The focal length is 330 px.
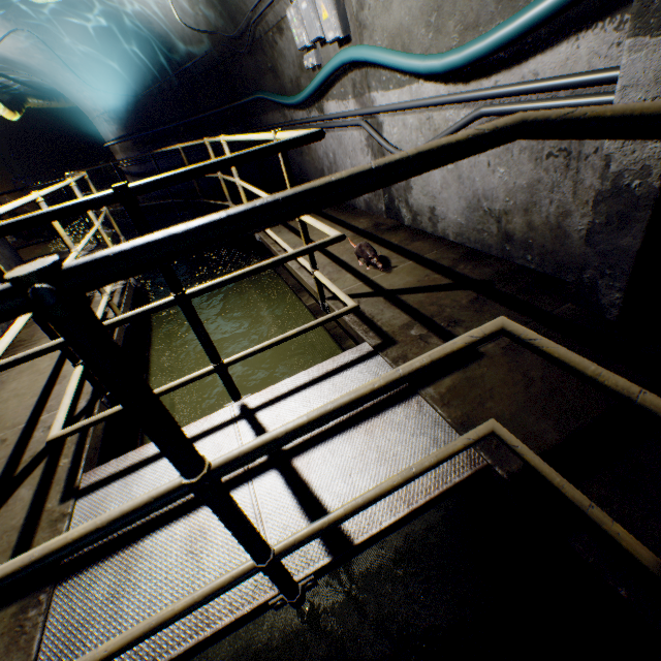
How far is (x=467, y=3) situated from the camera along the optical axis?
2.06m

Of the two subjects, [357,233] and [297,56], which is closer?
[357,233]

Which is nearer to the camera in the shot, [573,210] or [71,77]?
[573,210]

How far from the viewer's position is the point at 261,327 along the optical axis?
457 cm

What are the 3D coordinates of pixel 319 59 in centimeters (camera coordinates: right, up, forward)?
(-13, 315, 384)

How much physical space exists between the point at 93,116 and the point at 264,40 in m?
6.72

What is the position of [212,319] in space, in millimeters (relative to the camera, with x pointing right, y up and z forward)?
(-1820, 167, 5086)

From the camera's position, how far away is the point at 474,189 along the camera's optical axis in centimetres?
265

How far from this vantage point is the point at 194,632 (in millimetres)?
1136

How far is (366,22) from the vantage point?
2920 mm

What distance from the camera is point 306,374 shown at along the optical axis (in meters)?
2.09

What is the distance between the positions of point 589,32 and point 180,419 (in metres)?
4.12

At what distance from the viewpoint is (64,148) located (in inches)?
638

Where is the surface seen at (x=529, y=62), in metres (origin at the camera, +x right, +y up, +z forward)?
(1.14, 1.53, 1.89)

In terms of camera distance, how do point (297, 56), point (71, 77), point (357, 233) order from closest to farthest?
point (357, 233) → point (297, 56) → point (71, 77)

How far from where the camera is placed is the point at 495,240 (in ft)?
8.76

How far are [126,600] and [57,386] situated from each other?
1999mm

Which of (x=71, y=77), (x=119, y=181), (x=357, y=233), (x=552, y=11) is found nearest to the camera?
(x=552, y=11)

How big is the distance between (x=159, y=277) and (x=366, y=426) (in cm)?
701

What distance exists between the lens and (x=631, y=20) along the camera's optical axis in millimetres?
1294

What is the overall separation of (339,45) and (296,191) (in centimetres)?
398

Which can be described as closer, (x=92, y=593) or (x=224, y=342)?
(x=92, y=593)

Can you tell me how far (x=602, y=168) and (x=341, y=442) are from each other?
6.03ft
